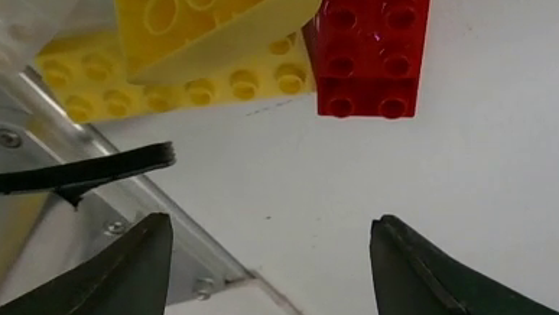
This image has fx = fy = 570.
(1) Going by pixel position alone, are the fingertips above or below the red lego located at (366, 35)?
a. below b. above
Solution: a.
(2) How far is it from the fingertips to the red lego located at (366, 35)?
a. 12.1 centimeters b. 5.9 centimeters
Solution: b.
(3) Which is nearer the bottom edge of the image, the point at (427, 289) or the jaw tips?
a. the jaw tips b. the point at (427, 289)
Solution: b.
